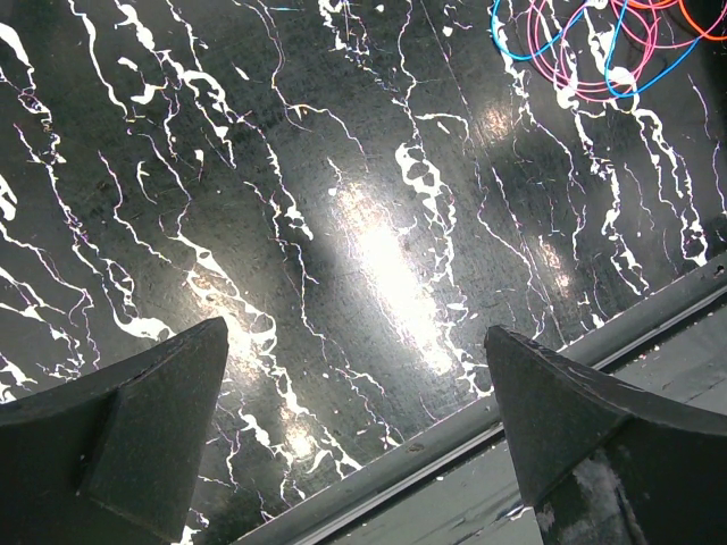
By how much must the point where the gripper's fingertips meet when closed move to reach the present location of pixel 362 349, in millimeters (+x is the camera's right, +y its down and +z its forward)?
(0, 34, 179)

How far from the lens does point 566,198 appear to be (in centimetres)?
33.8

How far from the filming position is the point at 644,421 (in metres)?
0.070

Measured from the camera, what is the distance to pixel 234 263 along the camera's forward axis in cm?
30.3

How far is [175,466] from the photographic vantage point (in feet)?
0.347

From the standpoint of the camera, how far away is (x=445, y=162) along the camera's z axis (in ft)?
1.042

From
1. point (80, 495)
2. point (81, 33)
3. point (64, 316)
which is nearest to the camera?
point (80, 495)

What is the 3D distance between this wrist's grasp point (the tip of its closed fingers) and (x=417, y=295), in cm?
18.4

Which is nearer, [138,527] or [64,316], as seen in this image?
[138,527]

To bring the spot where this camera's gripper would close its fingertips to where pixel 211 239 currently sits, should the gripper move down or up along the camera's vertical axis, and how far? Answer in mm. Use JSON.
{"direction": "up", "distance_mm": 45}

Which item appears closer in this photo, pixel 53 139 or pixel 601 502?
pixel 601 502

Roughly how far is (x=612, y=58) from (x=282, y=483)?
1.326 feet

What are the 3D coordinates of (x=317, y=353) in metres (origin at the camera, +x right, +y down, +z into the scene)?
(-0.035, 0.056, 0.323)

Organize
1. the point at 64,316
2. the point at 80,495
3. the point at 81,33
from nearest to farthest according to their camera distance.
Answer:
the point at 80,495 < the point at 81,33 < the point at 64,316

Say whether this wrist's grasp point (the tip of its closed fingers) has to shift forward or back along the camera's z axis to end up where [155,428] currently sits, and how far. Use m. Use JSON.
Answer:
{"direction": "back", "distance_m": 0.054}

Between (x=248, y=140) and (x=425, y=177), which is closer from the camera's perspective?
(x=248, y=140)

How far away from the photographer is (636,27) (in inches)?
12.86

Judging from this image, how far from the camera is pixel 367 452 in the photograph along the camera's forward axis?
0.341 meters

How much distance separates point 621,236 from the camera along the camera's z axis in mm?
351

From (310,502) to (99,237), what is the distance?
9.68 inches

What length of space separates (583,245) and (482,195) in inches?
3.73

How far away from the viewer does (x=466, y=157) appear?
0.319 metres

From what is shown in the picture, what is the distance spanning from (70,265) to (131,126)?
98 millimetres

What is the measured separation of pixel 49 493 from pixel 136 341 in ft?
0.857

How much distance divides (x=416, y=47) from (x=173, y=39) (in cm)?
15.8

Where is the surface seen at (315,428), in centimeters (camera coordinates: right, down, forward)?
(-3.7, 11.4, 33.1)

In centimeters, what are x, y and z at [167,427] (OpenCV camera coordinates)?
(-4.5, 3.5, 10.1)
